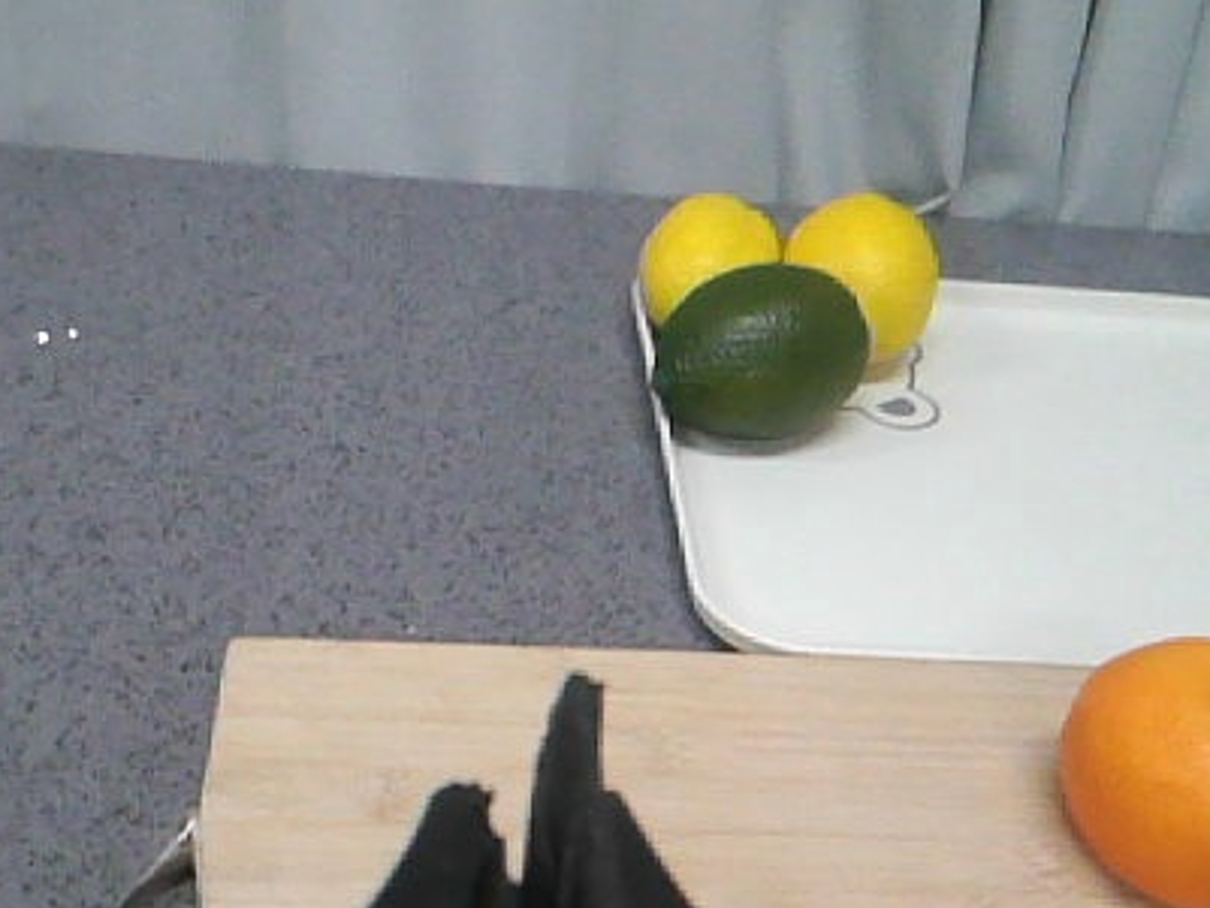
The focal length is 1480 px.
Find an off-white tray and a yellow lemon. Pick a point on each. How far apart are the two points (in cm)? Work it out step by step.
Off-white tray: pixel (1093, 475), depth ≈ 57.6 cm
Yellow lemon: pixel (710, 233), depth ≈ 59.4 cm
Gap in the image plane ≈ 17.6 cm
Depth gap = 59.4 - 57.6 = 1.8 cm
Total distance = sqrt(gap in the image plane^2 + depth gap^2) = sqrt(17.6^2 + 1.8^2) = 17.7 cm
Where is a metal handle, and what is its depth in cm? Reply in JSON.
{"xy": [173, 864], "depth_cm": 37.5}
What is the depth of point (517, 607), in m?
0.48
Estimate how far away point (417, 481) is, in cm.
53.0
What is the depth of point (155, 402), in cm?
55.3
